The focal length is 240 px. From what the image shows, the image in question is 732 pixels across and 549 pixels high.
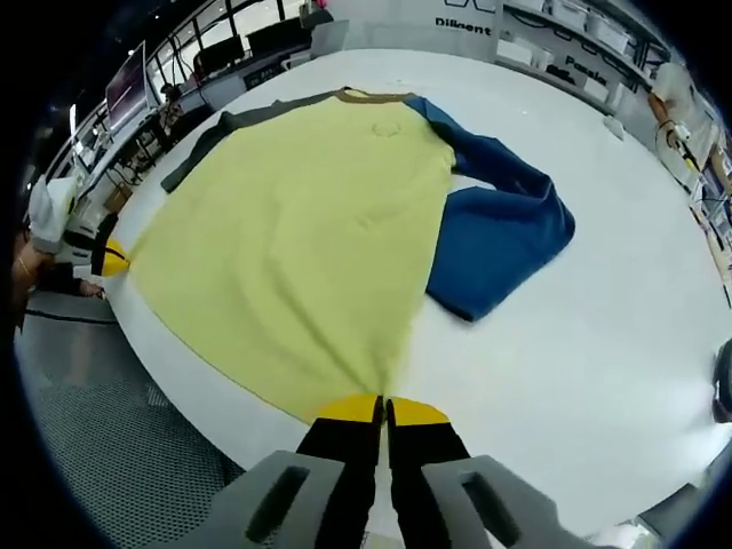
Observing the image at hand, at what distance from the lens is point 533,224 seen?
16.7 cm

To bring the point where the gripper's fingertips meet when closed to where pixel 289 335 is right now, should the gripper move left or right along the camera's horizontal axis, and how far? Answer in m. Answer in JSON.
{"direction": "left", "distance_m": 0.068}

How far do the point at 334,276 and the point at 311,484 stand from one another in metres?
0.128

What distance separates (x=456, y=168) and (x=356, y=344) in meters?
0.183

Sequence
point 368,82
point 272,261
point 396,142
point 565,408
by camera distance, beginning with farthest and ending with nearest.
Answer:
point 368,82 → point 396,142 → point 272,261 → point 565,408

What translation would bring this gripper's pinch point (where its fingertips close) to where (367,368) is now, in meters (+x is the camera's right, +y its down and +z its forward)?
(-0.018, -0.009, 0.005)

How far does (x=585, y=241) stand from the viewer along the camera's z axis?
0.166m

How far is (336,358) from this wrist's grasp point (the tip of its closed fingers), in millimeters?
39

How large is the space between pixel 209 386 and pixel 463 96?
0.525 m

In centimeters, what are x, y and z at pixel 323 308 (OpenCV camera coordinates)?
(-3.6, 1.3, 14.9)

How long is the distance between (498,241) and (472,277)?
0.132 feet

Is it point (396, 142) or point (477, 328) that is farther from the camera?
point (396, 142)

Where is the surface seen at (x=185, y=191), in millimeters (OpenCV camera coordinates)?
(-270, -133, 234)

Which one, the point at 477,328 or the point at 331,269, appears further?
the point at 331,269

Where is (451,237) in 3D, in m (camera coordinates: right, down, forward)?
(0.052, -0.036, 0.168)

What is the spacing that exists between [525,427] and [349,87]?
505mm

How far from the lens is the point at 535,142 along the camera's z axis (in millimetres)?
243

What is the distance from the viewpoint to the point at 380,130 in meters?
0.240

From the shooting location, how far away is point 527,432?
0.108 m

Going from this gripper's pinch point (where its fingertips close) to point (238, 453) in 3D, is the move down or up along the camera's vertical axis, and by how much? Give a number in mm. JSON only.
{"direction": "down", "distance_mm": 54}

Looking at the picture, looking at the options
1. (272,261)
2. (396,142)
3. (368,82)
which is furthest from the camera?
(368,82)

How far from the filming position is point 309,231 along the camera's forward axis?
176mm

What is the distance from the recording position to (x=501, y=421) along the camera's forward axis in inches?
4.49

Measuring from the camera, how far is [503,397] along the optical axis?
0.120 m

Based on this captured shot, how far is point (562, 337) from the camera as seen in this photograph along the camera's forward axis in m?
0.132

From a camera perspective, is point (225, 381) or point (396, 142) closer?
point (225, 381)

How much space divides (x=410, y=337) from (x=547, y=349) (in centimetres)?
9.6
